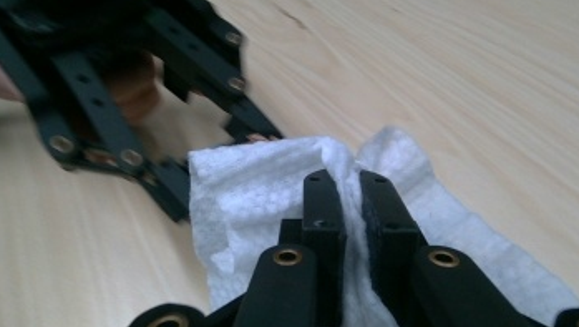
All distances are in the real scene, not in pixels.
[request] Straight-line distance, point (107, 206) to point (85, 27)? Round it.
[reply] Measured in 3D, the distance from point (107, 206) to point (85, 27) is 11 cm.
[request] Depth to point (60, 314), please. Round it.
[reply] The distance between the lens and point (60, 314) is 17 cm.
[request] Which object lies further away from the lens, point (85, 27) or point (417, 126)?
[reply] Between point (85, 27) and point (417, 126), the one lying at greater depth is point (417, 126).
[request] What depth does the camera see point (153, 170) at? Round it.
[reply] Along the camera's viewing axis, point (153, 170) is 14 cm out.
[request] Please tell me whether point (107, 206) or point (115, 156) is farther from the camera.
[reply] Checking point (107, 206) against point (115, 156), the farther from the camera turns out to be point (107, 206).
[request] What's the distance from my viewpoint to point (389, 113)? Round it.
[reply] The z-distance from the camera to point (389, 113) is 24 cm.
